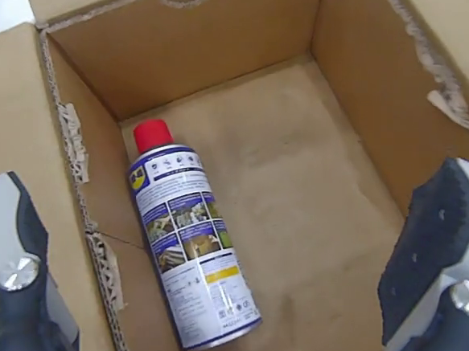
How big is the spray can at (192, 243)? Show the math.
True size ≈ 18.8 cm
Edges: (152, 120), (224, 342)
Size in the image = √((224 - 152)² + (342 - 120)²) = 233 px
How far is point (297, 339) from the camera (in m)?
0.319
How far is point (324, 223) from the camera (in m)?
0.348
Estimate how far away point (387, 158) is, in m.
0.328
